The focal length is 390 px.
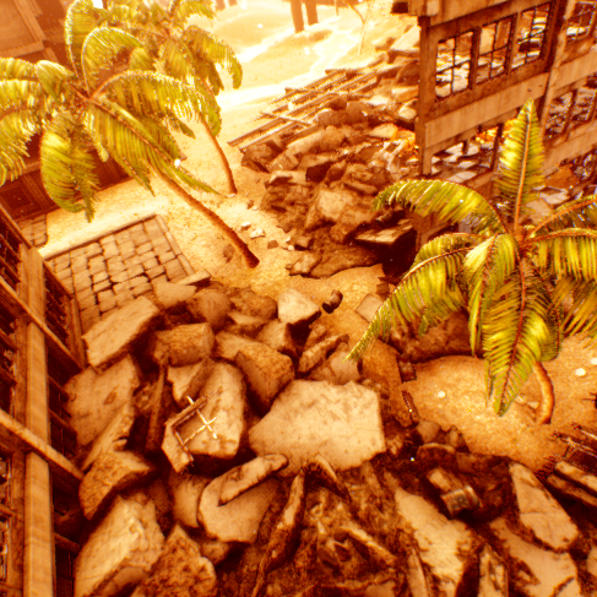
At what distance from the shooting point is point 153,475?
35.9ft

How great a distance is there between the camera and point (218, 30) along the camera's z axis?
64.8 m

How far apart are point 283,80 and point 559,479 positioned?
51.9 meters

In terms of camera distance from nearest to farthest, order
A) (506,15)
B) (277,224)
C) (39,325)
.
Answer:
(506,15) < (39,325) < (277,224)

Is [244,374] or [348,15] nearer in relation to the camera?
[244,374]

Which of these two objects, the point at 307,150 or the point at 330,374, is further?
the point at 307,150

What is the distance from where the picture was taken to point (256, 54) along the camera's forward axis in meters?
61.2

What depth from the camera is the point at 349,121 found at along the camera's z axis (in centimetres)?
2665

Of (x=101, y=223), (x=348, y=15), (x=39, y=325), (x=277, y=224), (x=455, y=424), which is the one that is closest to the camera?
(x=455, y=424)

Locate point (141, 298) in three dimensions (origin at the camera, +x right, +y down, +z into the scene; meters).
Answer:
(-5.75, -0.05, 14.54)

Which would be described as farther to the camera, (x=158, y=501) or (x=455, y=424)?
(x=455, y=424)

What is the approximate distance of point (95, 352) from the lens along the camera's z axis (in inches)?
543

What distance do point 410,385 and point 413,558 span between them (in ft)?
18.5

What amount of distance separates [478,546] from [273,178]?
17.9 meters

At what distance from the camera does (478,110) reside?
10903mm

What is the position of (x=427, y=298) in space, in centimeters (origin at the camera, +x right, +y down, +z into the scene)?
(231, -2, 700)

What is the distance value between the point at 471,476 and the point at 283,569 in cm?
554

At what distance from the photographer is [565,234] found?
608cm

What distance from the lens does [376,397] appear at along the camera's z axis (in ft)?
41.4

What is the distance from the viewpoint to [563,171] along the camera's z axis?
719 inches

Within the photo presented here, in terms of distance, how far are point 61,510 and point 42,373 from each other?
12.9ft

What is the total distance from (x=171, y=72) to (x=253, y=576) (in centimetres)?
2145

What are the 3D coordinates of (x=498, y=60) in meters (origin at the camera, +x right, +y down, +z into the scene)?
(11.98, -14.28, 22.34)
